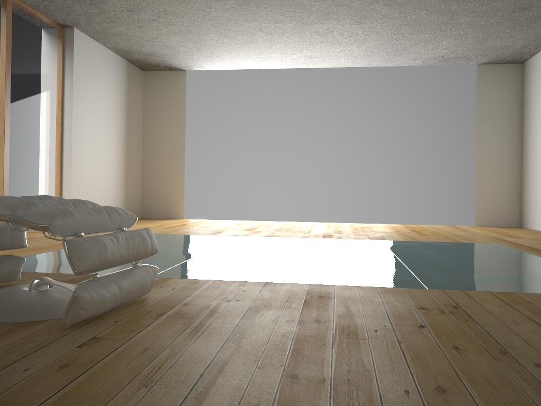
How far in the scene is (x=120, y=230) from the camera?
1954mm

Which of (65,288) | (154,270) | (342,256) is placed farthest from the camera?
(342,256)

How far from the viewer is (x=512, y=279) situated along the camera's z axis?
8.59 feet

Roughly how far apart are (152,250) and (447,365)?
1234 millimetres

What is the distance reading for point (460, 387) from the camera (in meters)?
1.14

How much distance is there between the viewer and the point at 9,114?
481 cm

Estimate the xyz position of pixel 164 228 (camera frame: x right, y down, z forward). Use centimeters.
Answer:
(-130, 49, 573)

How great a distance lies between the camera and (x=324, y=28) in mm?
5638

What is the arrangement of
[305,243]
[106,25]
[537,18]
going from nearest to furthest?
1. [305,243]
2. [537,18]
3. [106,25]

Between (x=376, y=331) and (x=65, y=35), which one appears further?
(x=65, y=35)

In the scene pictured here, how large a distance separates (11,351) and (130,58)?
637cm

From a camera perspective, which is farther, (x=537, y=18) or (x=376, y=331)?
(x=537, y=18)

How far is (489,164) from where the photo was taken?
7.06 metres

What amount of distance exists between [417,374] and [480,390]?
153mm

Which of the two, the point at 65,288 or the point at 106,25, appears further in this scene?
the point at 106,25

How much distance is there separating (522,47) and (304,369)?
643 cm

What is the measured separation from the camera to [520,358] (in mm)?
1346

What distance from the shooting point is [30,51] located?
5164mm

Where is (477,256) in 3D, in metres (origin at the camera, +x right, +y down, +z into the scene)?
(1.59, 0.52, 3.60)

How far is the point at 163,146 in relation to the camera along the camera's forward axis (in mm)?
7761

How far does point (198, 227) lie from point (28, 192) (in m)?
1.99

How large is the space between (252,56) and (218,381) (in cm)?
619

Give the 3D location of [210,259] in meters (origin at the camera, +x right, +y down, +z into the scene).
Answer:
(-0.41, 0.48, 3.18)
